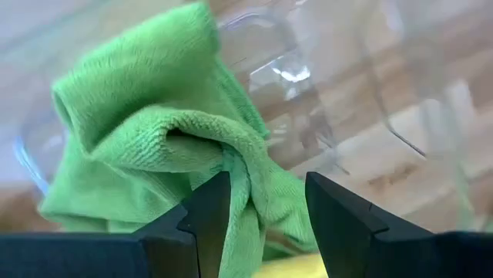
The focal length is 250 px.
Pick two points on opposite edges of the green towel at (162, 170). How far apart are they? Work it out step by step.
True span ≈ 16.2 cm
Edge pixels: (62, 225), (260, 119)
Span in the image = √((260 - 62)² + (225 - 119)²) = 225 px
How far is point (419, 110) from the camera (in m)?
0.202
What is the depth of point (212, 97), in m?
0.158
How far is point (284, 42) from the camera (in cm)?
18.3
